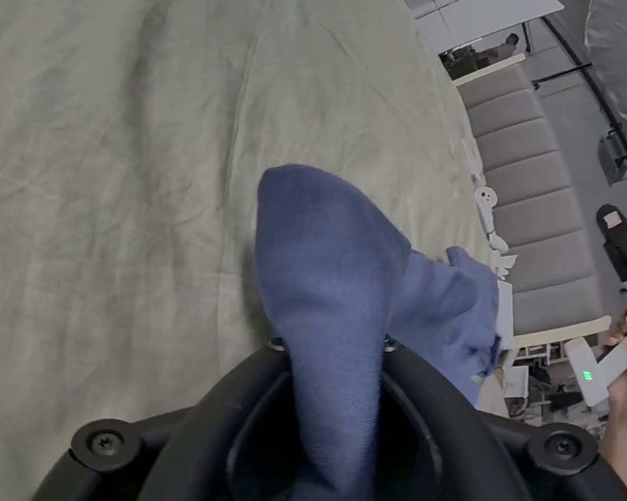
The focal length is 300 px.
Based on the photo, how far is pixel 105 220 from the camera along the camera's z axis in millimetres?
76

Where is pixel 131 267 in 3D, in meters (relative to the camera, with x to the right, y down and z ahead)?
(-0.056, 0.007, 0.082)

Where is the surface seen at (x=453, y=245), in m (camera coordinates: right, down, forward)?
(0.199, -0.003, 0.397)

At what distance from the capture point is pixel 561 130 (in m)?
5.34

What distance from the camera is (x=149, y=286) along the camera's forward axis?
86 millimetres

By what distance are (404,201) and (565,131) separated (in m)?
8.48

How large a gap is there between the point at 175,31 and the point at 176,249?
92 mm

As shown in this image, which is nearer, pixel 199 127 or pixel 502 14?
pixel 199 127

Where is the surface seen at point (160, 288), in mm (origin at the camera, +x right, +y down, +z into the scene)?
(-50, 14, 89)

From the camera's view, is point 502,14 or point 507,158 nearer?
point 507,158

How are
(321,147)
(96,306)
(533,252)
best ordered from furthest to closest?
1. (533,252)
2. (321,147)
3. (96,306)

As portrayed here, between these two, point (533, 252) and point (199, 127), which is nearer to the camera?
point (199, 127)

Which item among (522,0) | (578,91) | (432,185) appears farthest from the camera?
(578,91)

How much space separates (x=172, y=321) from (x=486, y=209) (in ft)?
2.82

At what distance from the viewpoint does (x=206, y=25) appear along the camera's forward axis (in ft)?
0.35

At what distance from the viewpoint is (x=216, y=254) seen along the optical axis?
108 millimetres

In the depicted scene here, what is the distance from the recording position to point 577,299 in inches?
29.08

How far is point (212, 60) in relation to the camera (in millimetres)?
111

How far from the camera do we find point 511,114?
0.94 m

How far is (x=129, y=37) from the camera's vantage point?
0.256 ft

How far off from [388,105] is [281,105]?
0.19m

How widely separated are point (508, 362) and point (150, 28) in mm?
2683
